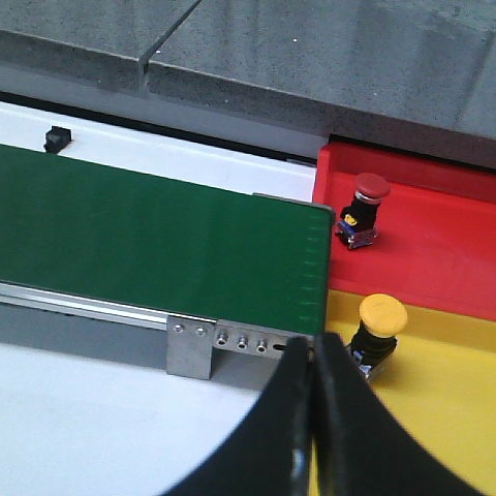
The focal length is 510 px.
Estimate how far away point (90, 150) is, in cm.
59.1
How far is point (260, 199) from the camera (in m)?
0.463
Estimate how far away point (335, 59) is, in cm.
68.3
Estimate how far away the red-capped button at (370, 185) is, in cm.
52.5
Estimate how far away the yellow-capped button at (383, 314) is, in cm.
39.9
